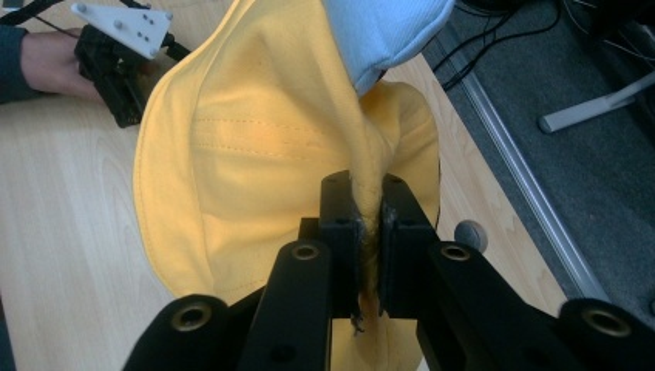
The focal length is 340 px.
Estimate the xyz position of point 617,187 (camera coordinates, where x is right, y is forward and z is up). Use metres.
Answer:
(1.115, 1.280, -0.010)

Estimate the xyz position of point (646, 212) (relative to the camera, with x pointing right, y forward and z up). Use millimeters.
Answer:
(1214, 1269, -104)

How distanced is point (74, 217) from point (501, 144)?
1.290 meters

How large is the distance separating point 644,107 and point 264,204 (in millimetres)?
1933

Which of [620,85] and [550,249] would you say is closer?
[550,249]

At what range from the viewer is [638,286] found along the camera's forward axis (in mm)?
1168

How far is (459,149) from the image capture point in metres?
0.492

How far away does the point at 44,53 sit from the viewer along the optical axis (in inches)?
13.99

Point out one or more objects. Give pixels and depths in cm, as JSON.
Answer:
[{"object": "yellow fabric", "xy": [369, 221], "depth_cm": 9.1}, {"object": "metal rail", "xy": [526, 186], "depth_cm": 120.9}]

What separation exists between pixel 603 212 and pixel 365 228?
5.023 feet

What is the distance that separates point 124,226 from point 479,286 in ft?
1.351

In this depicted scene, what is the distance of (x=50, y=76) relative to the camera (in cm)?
36.2

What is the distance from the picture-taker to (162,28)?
1.137ft

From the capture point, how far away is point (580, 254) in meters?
1.164

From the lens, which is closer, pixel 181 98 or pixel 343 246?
pixel 343 246

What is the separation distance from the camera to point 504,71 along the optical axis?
1.357 meters

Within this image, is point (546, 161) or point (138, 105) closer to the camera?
point (138, 105)

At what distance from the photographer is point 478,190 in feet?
1.565
